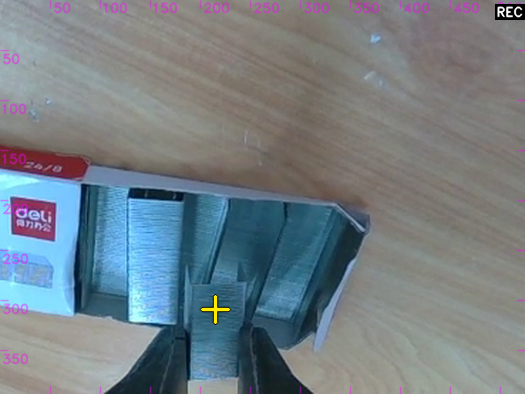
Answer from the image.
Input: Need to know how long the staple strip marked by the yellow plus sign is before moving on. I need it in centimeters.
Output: 2.2 centimetres.
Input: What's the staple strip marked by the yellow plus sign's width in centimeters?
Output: 1.2 centimetres.
